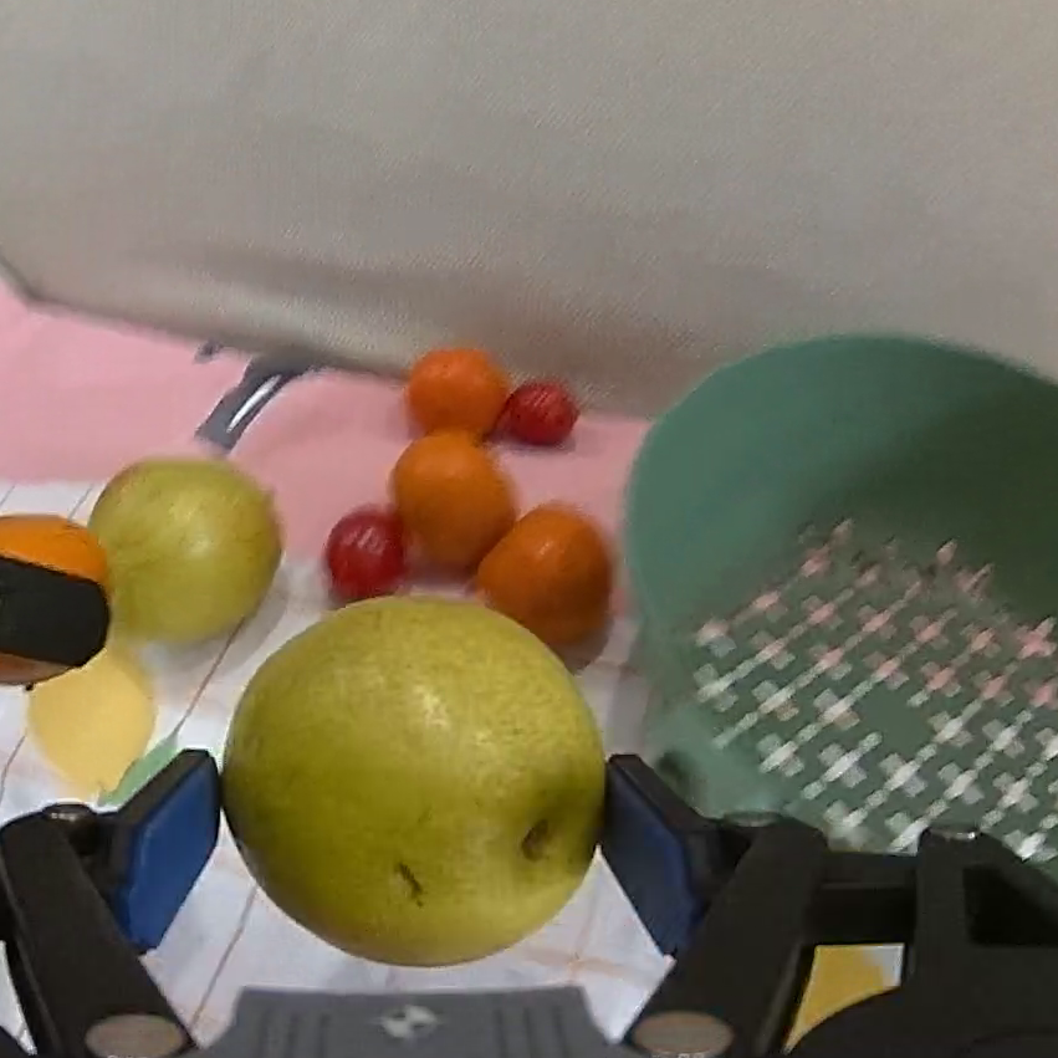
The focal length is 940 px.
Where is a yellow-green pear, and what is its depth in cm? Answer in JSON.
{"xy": [414, 780], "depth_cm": 11.5}
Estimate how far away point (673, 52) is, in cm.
32.9
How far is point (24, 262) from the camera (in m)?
0.519
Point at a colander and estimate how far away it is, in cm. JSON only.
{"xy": [943, 616], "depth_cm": 29.8}
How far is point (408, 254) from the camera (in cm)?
41.1
